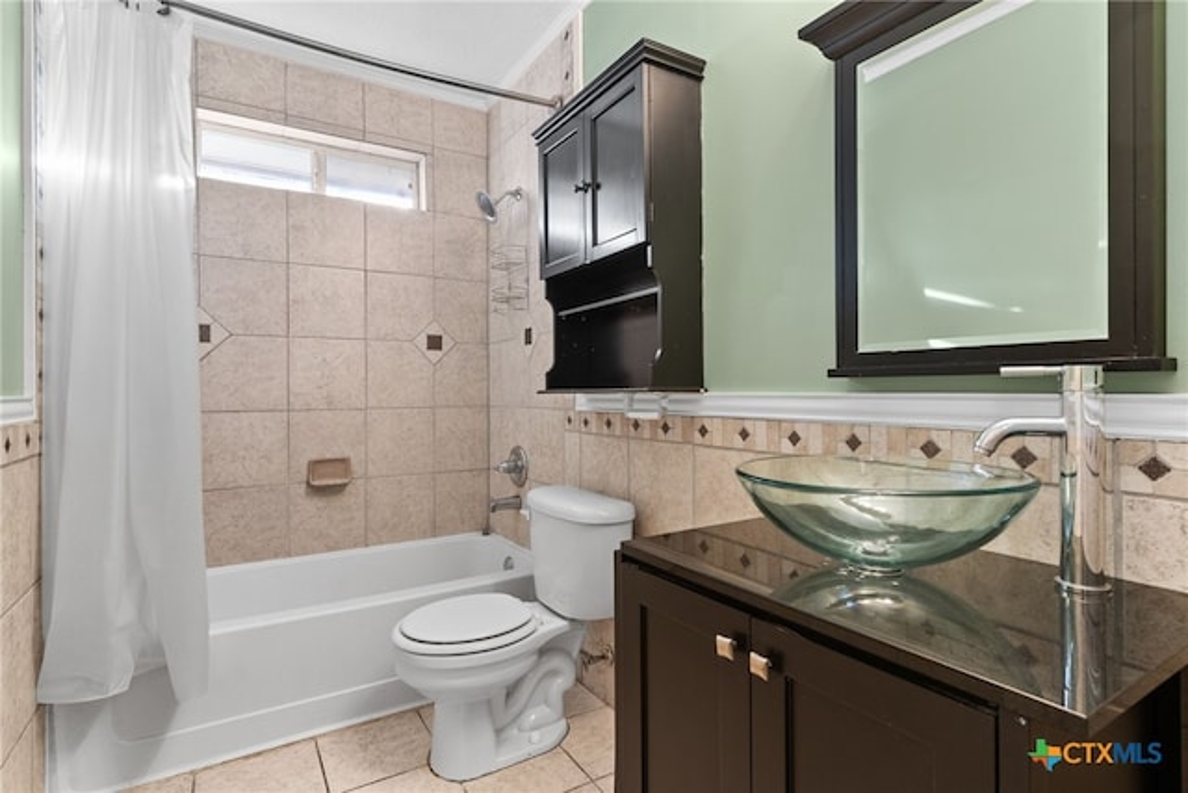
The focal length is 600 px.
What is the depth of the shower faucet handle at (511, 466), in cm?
267.2
